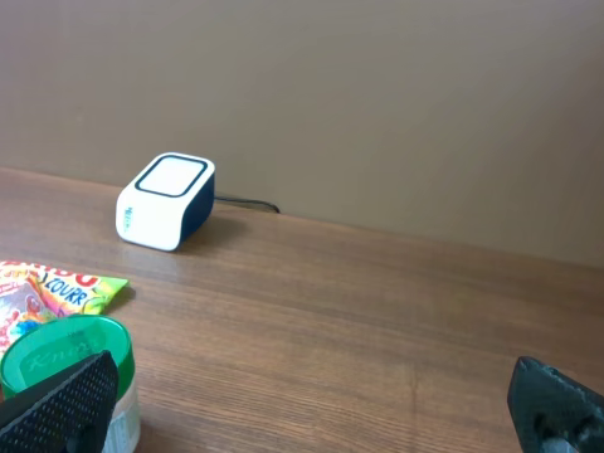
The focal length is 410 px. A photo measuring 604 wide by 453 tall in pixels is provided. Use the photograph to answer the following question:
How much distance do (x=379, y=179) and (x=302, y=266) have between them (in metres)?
0.19

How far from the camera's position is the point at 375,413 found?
0.31 m

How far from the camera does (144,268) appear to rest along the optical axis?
1.521 ft

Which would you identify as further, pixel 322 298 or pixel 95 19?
pixel 95 19

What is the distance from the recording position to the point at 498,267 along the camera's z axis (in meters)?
0.55

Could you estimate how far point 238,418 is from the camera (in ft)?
0.98

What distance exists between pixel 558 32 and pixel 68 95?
68.2 cm

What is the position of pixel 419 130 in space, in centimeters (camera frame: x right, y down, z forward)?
(16.3, -13.3, 55.7)

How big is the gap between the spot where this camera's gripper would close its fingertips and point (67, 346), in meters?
0.20

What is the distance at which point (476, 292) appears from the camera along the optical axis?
0.49 metres

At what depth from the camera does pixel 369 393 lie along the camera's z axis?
0.33 meters

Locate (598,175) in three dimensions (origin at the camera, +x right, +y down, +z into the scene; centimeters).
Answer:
(40.4, -6.9, 53.9)

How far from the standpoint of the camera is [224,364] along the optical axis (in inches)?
13.62

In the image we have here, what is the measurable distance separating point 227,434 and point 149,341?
12.0 centimetres

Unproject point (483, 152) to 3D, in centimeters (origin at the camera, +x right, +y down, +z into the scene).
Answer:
(25.1, -10.1, 55.4)

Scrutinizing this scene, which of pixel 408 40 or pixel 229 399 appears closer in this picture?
pixel 229 399

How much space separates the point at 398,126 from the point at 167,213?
1.063ft

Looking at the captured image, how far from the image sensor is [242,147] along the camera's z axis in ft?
2.01

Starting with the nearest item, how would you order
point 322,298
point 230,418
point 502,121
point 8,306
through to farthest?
point 230,418 → point 8,306 → point 322,298 → point 502,121

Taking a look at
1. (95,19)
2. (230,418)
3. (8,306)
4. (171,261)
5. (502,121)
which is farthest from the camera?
(95,19)

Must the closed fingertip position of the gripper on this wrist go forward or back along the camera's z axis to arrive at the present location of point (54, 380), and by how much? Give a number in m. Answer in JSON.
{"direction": "back", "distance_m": 0.017}

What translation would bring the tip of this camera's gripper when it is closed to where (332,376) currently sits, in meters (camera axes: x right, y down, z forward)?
(0.024, 0.093, 0.249)

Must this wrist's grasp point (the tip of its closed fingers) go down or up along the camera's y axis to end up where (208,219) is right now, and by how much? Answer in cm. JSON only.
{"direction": "up", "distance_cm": 4.4}

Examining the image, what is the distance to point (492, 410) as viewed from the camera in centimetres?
32.7

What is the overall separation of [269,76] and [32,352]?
44.7 cm

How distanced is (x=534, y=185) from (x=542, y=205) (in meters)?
0.04

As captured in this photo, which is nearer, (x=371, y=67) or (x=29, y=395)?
(x=29, y=395)
